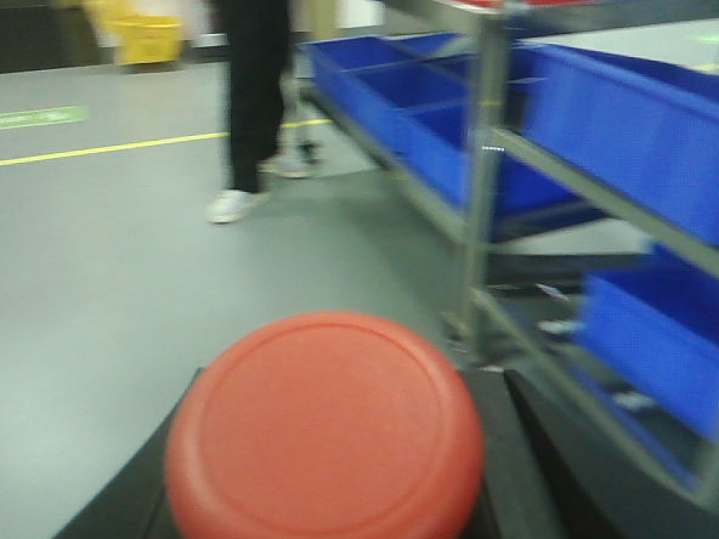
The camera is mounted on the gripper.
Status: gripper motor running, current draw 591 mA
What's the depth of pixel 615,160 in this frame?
100 centimetres

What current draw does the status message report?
The reported current draw is 591 mA.

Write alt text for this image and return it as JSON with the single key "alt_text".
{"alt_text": "Rounded red object in the foreground, with blue bins on metal shelving and a person's legs on a grey floor behind it"}

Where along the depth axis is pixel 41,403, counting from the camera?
145 centimetres

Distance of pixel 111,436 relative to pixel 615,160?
119 centimetres

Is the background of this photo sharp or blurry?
Somewhat blurry

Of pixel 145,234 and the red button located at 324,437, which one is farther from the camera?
pixel 145,234

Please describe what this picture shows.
A large, round red object sits close to the camera in front of a grey floor, with a metal rack of blue bins on the right and a person in dark pants and white shoes standing further back.

